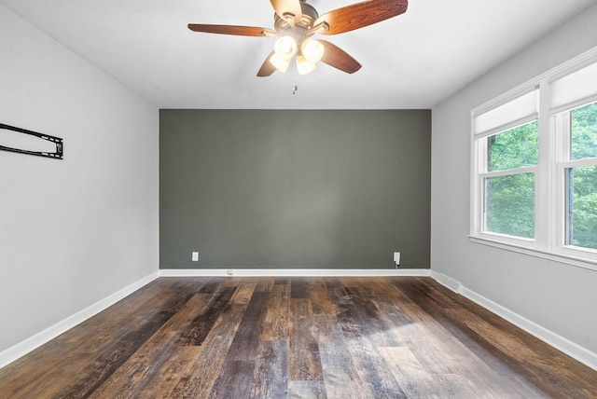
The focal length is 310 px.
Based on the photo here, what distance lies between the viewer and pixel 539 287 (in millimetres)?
2639

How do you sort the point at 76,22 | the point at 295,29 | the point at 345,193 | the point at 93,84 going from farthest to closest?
the point at 345,193
the point at 93,84
the point at 76,22
the point at 295,29

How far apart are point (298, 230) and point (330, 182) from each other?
878mm

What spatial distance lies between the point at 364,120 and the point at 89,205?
370 centimetres

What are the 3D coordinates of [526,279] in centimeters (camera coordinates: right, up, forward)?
(203, -71, 279)

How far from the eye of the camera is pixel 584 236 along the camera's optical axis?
7.74ft

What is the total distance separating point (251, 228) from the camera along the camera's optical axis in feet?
15.4

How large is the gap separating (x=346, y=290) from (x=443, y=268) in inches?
58.3

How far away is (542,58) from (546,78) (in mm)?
193

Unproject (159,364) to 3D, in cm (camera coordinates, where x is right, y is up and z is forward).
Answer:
(-96, -114, 217)

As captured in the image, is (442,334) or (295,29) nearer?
(295,29)

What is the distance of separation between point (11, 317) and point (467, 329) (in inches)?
141

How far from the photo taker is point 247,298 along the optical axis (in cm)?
361

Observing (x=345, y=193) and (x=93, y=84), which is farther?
(x=345, y=193)

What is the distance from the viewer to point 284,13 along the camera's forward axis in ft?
6.00

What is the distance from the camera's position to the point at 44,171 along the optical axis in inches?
101

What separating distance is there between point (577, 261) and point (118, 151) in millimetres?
4454

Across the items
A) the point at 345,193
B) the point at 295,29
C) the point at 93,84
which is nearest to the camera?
the point at 295,29

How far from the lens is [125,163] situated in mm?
3799

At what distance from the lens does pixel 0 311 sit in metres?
2.16

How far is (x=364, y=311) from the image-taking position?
318 cm

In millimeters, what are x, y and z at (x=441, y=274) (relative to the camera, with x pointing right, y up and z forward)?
(1980, -1038, 4340)

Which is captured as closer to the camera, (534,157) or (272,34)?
(272,34)
